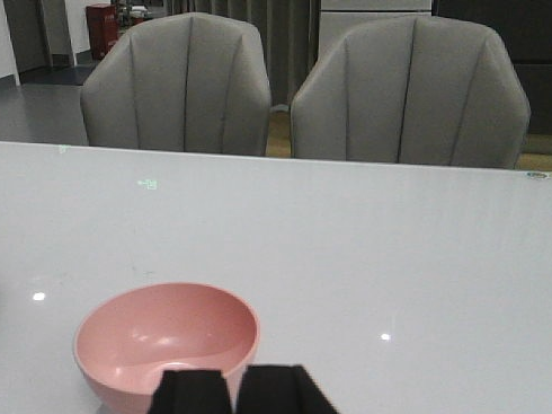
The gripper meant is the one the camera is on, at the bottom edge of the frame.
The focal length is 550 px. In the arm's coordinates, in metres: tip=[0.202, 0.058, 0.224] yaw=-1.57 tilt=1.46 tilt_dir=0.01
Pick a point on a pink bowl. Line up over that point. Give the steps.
Pink bowl: at (152, 329)
Spot straight below the gripper: (234, 410)
Error right in the picture ≈ -0.074 m
Error up in the picture ≈ 0.288 m
Picture right, in the arm's axes = (cos(yaw), sin(yaw)) = (cos(-1.57), sin(-1.57)) = (0.001, -1.000)
Picture up, in the arm's axes = (-sin(yaw), cos(yaw)) = (1.000, 0.001)
Move = error right × picture right + error up × picture up = -0.074 × (0.001, -1.000) + 0.288 × (1.000, 0.001) = (0.288, 0.074) m
Target = tip + move = (0.202, 0.058) + (0.288, 0.074) = (0.490, 0.132) m
Distance to move = √(0.288² + 0.074²) = 0.297 m
Already lined up (within 0.02 m)? 0.297 ≥ 0.02, so no
